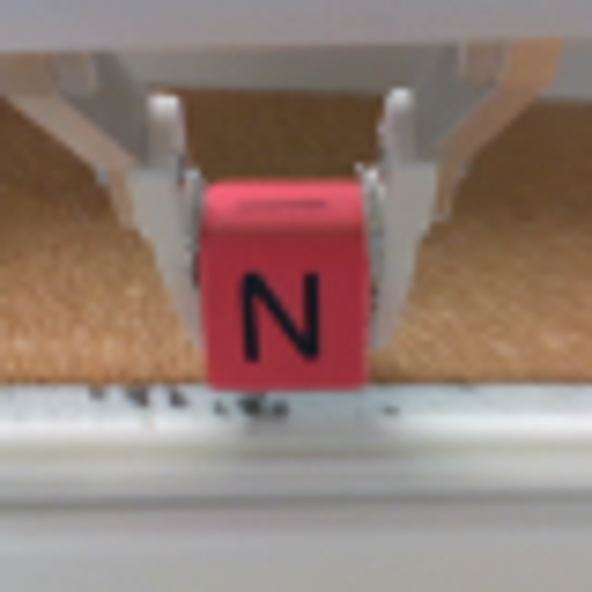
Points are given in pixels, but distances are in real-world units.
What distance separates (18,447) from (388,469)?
8.9 cm

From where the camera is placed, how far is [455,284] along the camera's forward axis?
249 mm

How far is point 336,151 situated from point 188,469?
213mm

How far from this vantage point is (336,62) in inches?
16.81

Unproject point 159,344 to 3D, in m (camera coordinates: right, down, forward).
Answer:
(-0.037, 0.013, 0.213)

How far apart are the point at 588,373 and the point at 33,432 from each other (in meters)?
0.149

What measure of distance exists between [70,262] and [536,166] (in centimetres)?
20.6

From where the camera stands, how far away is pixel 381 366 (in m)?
0.217

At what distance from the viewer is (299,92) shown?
437mm

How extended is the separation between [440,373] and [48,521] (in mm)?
107

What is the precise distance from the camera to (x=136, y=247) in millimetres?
251

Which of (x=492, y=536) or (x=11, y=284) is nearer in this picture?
(x=492, y=536)

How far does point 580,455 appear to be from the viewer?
7.86 inches

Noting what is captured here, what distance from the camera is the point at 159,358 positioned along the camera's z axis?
0.209m

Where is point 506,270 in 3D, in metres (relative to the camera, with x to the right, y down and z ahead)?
(0.070, -0.009, 0.259)

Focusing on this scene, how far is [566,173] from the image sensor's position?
1.101 feet

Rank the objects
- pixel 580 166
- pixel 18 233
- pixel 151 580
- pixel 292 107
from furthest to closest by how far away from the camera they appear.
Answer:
pixel 292 107 > pixel 580 166 > pixel 18 233 > pixel 151 580

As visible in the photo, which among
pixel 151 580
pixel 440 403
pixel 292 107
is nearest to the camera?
pixel 151 580

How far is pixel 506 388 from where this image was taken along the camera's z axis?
214 mm

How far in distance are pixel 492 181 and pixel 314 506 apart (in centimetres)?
18.6

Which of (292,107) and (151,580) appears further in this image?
(292,107)

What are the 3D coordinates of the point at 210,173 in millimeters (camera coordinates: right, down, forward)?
(-37, -53, 339)

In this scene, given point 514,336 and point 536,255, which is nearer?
point 514,336
